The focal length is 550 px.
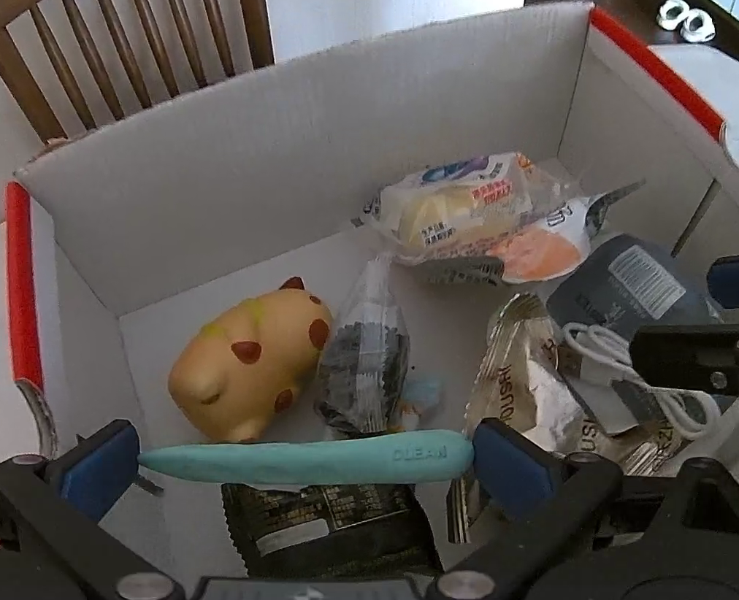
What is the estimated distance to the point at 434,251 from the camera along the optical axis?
0.212m

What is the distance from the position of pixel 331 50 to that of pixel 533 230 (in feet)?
0.349

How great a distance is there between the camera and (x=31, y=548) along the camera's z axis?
6.6cm

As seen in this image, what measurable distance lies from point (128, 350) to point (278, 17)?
0.852 meters

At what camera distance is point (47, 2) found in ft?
2.018

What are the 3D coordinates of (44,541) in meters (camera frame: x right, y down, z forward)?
(-0.045, 0.035, 0.062)

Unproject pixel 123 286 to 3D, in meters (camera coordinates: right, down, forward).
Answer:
(-0.118, -0.006, 0.245)

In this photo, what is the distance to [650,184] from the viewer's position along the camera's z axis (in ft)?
0.795

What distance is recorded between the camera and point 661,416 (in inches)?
7.40

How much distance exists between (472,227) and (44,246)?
0.165m

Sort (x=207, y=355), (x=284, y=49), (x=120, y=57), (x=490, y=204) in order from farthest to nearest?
(x=284, y=49), (x=120, y=57), (x=490, y=204), (x=207, y=355)

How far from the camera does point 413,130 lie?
0.248 metres

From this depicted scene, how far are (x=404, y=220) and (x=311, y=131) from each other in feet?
0.180

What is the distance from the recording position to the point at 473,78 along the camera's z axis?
23.7cm

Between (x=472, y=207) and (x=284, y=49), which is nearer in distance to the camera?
(x=472, y=207)

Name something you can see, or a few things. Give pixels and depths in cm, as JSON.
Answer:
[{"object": "white cardboard box", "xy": [312, 131], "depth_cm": 22.4}, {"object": "teal tool marked CLEAN", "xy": [304, 459], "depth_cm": 14.1}, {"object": "yellow pig toy", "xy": [250, 368], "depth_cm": 19.8}, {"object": "bread packet", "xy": [457, 211], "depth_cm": 21.8}, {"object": "wooden chair", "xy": [125, 21], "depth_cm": 73.2}]

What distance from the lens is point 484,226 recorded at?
0.704ft

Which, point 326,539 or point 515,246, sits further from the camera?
point 515,246
